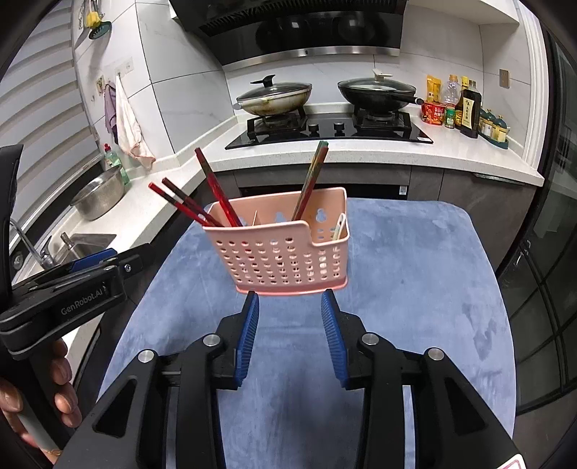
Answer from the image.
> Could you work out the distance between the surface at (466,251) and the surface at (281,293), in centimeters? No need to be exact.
37 centimeters
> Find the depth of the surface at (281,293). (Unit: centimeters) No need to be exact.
35 centimeters
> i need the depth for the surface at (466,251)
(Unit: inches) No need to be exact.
13 inches
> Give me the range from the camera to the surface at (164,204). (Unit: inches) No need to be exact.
21 inches
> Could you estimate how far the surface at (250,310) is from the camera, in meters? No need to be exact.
0.10 meters
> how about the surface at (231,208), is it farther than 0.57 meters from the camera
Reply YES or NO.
NO
